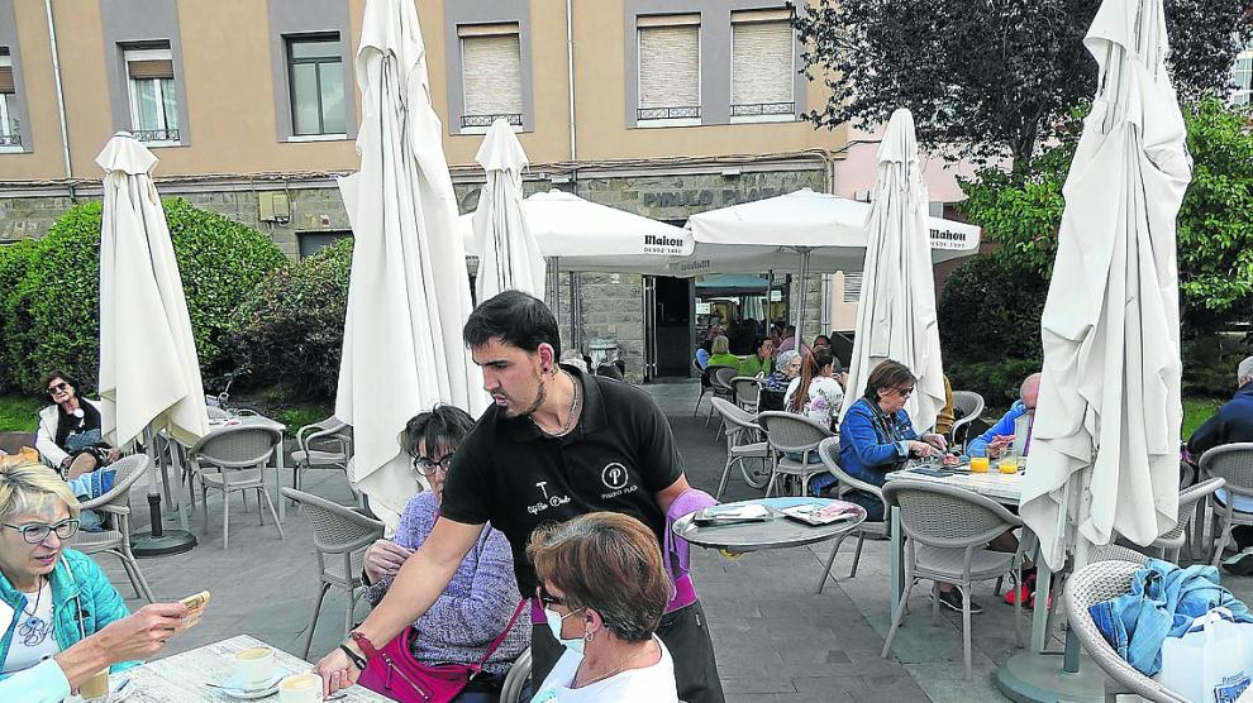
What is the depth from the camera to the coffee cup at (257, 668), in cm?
188.6
